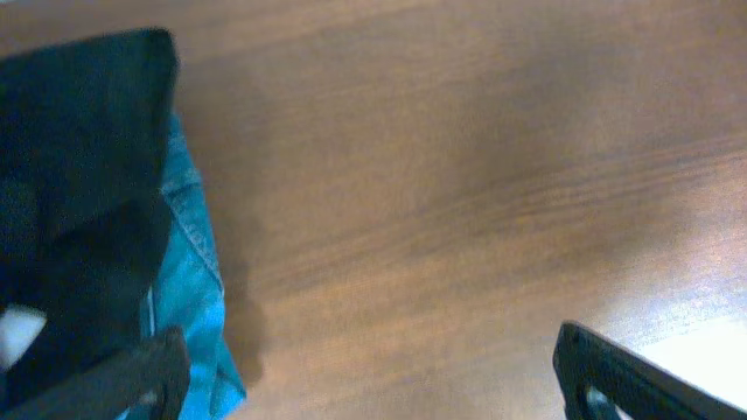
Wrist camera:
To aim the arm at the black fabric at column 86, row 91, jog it 25 cm left and 2 cm up.
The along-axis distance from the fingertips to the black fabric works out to 26 cm.
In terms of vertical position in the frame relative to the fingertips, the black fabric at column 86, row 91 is further up.
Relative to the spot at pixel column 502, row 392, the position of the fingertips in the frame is higher.
